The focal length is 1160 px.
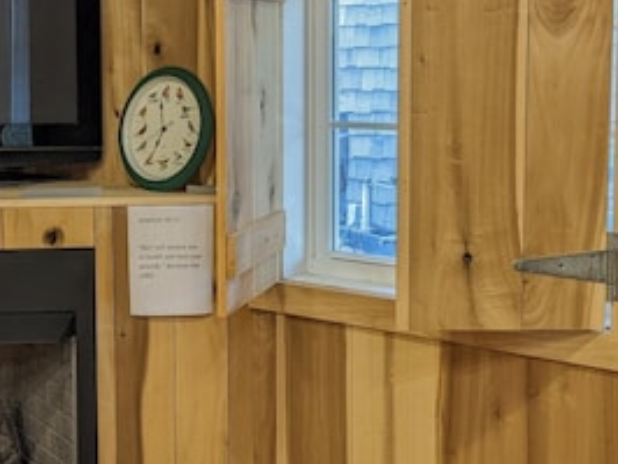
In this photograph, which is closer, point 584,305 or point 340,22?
point 584,305

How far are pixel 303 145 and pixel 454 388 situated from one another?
0.68m

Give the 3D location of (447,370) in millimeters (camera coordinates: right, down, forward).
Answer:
(279, 279, 2386)

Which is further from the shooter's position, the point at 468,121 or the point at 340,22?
the point at 340,22

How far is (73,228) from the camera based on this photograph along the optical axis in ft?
8.36

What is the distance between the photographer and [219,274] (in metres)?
2.30

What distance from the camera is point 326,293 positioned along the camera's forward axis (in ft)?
8.33

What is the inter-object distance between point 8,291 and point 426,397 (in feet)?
3.08

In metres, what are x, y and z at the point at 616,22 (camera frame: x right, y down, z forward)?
(0.54, -0.37, 2.04)

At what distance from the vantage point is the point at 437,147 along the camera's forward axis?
7.19 feet

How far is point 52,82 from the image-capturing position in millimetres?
2703

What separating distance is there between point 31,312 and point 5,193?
29cm

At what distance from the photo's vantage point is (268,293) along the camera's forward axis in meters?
2.62

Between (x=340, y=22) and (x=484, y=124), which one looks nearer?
(x=484, y=124)

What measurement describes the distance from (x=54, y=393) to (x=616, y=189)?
1417 mm

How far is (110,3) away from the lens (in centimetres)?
279

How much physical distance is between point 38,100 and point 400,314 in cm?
104

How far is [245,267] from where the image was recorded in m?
2.37

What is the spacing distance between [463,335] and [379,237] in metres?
0.40

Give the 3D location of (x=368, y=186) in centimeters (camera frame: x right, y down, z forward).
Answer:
(13, -10, 264)

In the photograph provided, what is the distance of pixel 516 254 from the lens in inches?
84.8
